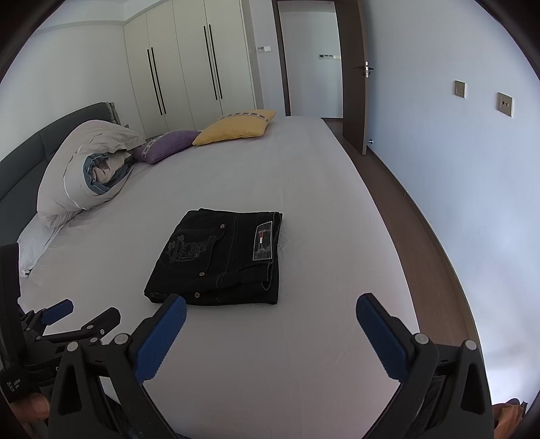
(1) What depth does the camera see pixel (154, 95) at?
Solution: Roughly 1.960 metres
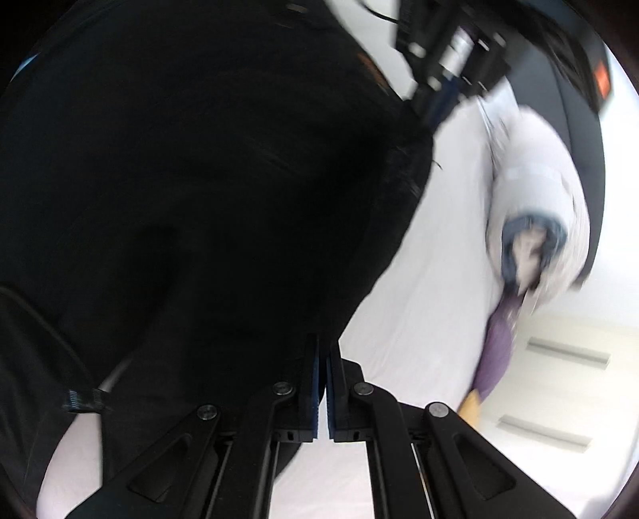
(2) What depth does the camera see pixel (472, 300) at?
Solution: Roughly 0.471 metres
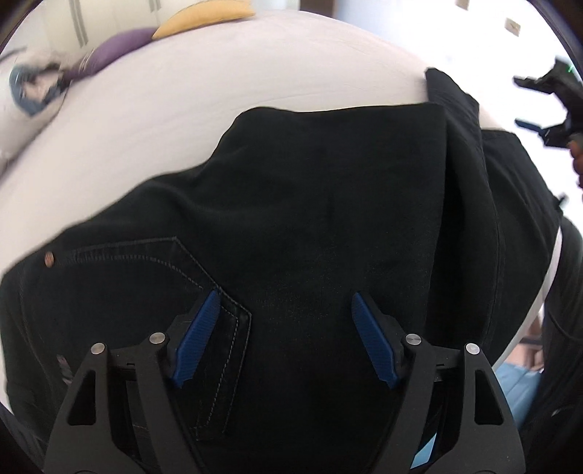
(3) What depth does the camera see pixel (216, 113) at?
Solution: Roughly 0.260 metres
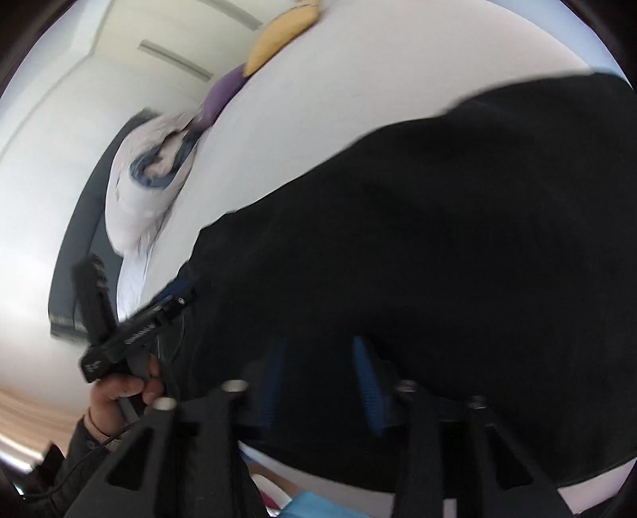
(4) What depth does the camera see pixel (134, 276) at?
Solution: Roughly 1.030 metres
